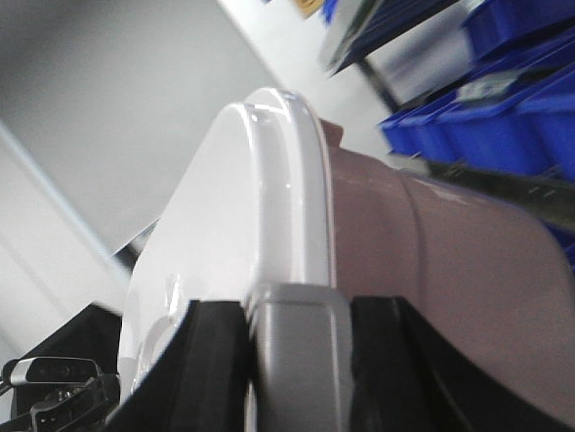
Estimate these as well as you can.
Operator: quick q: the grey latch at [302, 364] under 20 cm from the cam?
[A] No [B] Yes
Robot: [B] Yes
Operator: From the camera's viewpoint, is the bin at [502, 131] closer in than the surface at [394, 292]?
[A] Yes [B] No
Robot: [B] No
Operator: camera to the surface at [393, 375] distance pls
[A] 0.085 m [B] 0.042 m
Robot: [A] 0.085 m
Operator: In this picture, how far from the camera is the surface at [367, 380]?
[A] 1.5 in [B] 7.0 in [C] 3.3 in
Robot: [C] 3.3 in
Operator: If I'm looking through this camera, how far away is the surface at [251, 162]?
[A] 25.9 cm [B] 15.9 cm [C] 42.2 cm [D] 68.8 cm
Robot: [B] 15.9 cm
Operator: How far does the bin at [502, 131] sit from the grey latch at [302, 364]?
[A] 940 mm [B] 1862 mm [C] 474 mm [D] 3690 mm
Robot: [A] 940 mm
